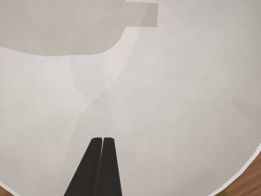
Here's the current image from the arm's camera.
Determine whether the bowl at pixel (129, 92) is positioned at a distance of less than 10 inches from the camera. Yep
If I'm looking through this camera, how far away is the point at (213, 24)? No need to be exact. The distance from the camera to the point at (213, 24) is 6 inches.
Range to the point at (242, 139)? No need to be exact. The z-distance from the camera to the point at (242, 139) is 6 inches.
